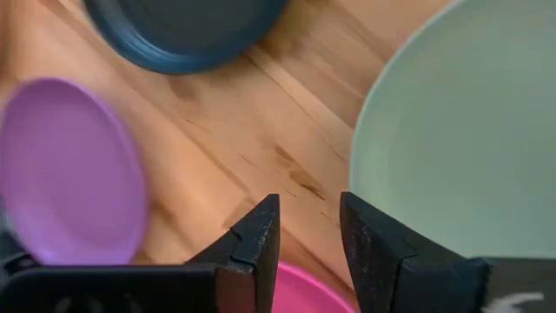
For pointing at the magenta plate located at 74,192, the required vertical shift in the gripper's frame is down.
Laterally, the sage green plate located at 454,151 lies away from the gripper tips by 97 millimetres to the right.
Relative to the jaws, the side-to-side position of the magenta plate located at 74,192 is 235 millimetres to the left.
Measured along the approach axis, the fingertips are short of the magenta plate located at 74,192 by 170 millimetres.
